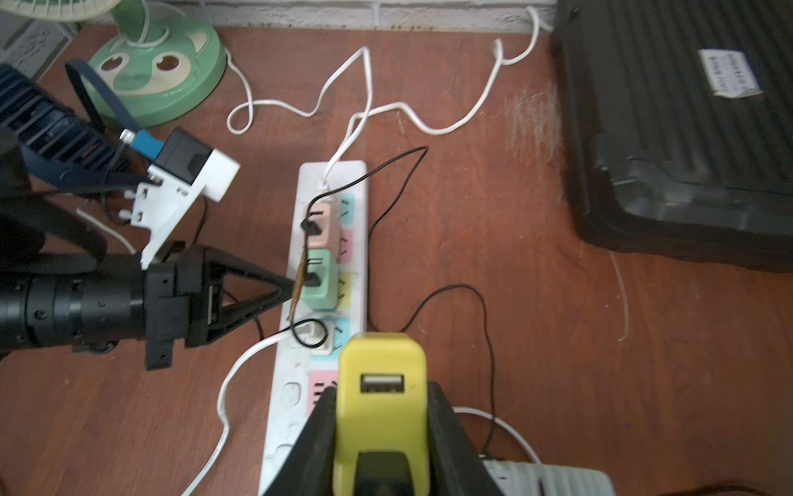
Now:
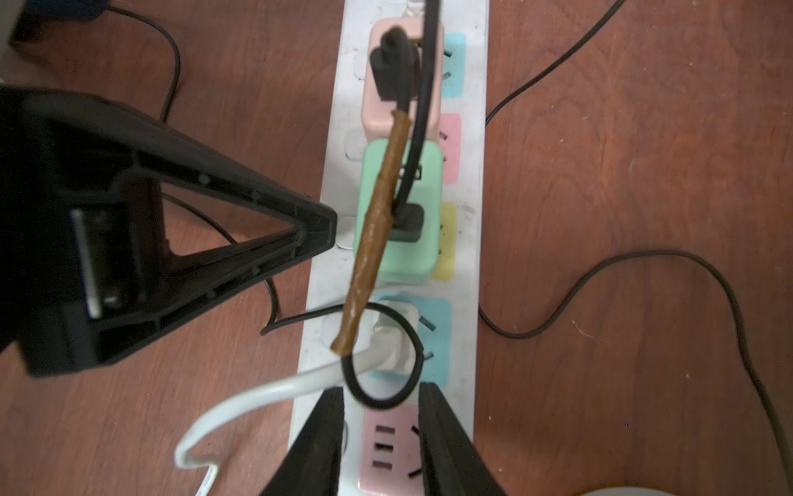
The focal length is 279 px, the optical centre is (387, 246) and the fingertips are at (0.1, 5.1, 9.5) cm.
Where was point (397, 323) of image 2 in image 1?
[319, 323]
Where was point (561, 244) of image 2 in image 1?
[411, 287]
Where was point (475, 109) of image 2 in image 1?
[359, 228]
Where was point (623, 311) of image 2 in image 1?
[442, 318]
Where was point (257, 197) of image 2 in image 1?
[263, 277]
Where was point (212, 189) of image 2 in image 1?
[248, 276]
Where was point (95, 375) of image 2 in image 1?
[145, 397]
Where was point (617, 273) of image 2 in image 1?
[438, 298]
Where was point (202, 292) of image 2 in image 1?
[240, 316]
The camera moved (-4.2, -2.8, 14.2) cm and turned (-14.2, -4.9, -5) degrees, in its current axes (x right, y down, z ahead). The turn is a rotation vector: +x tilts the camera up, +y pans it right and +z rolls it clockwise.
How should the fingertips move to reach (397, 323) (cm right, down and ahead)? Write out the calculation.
In image 1: (319, 323)
Lens distortion: small
Corrected for the turn = (319, 323) rotated by (14.2, 4.9, 5) degrees = (343, 247)
Disparity in y = 247 - 323 = -76 px
Pixels from centre = 247 - 246 = 1 px
Depth = (focal length * move down - pixels from centre * move ahead) / disparity = (279 * (-2.8) - 1 * 14.2) / (-76) = (-781.2 - 14.2) / (-76) = -795.4 / (-76) = 10.5 cm
Right of the camera ≈ 0.4 cm
Down from the camera ≈ 2.7 cm
From the fingertips = (right, down, depth) - fingertips = (0.4, 2.7, 10.5) - (0.1, 5.1, 9.5) = (0.3, -2.4, 1.0) cm
Between the fingers? no
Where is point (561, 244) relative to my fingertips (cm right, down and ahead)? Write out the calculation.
In image 1: (411, 287)
Lens distortion: small
Corrected for the turn = (411, 287) rotated by (14.2, 4.9, 5) degrees = (434, 221)
Disparity in x = 434 - 561 = -127 px
Pixels from centre = 434 - 387 = 47 px
Depth = (focal length * move right - pixels from centre * move ahead) / disparity = (279 * (-4.2) - 47 * 14.2) / (-127) = (-1171.8 - 667.4) / (-127) = -1839.2 / (-127) = 14.5 cm
Right of the camera = (x - centre x) * depth / focal length = (561 - 387) * 14.5 / 279 = 9.0 cm
Down from the camera = (y - centre y) * depth / focal length = (244 - 246) * 14.5 / 279 = -0.1 cm
From the fingertips = (right, down, depth) - fingertips = (9.0, -0.1, 14.5) - (0.1, 5.1, 9.5) = (8.9, -5.2, 5.0) cm
Between the fingers? no
